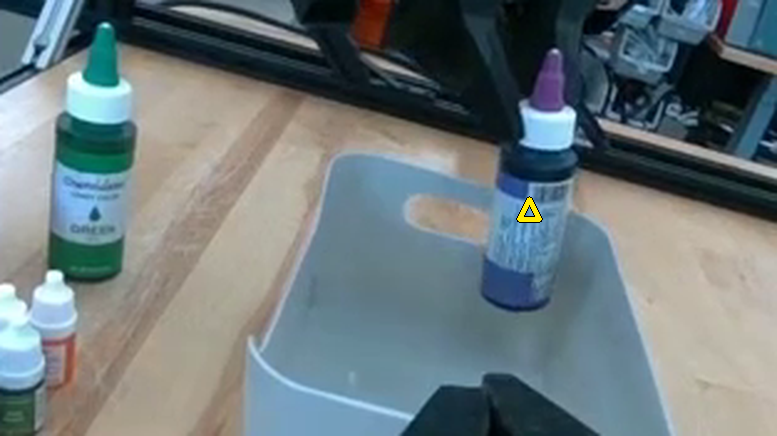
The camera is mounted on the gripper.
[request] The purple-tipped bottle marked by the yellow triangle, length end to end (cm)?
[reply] 11.5 centimeters
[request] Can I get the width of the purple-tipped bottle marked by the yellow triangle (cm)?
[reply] 3.1 centimeters
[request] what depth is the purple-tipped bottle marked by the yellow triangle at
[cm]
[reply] 35.5 centimeters
